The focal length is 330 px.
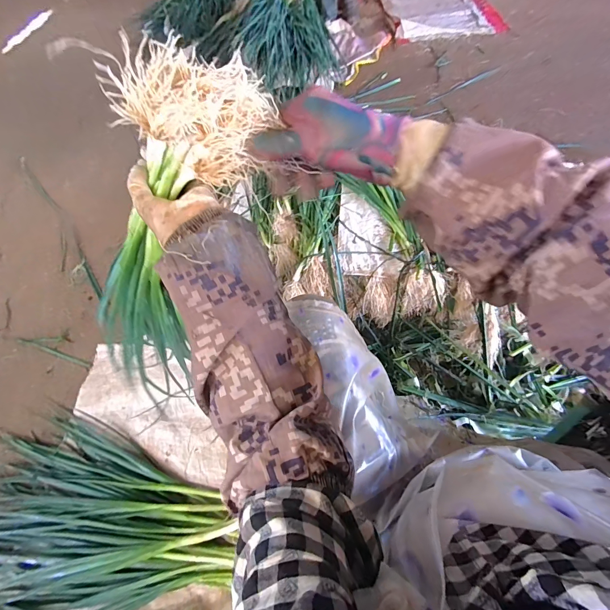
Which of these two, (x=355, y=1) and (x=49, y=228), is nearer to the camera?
(x=49, y=228)

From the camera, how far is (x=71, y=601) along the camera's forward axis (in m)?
0.638

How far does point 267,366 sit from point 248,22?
198.0 centimetres

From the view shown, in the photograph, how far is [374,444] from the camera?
0.431 m

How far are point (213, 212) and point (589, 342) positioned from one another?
30.0cm

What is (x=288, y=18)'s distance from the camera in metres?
1.696

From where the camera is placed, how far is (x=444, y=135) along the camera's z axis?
237 mm

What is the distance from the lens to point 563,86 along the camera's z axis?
1745 mm

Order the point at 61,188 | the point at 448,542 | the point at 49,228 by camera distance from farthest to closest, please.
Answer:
1. the point at 61,188
2. the point at 49,228
3. the point at 448,542

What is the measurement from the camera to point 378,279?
2.562 feet

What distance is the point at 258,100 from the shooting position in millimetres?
283

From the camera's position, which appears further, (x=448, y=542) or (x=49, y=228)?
(x=49, y=228)

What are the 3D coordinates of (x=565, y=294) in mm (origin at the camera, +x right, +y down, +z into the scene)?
(183, -7, 230)

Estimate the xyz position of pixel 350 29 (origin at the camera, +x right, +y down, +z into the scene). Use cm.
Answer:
(28.8, -175.5, 208.5)

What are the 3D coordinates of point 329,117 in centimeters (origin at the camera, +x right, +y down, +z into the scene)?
(1.9, -14.8, 25.8)

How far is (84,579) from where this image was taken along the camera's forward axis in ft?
2.125

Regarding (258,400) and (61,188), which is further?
(61,188)

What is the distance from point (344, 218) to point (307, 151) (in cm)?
59.1

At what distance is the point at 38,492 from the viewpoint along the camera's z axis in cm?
74.4

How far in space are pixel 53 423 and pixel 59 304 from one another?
1.362 ft

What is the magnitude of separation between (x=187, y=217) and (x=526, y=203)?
260 millimetres

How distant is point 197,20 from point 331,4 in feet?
2.878

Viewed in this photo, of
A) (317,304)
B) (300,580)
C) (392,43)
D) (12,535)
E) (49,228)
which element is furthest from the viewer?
(392,43)
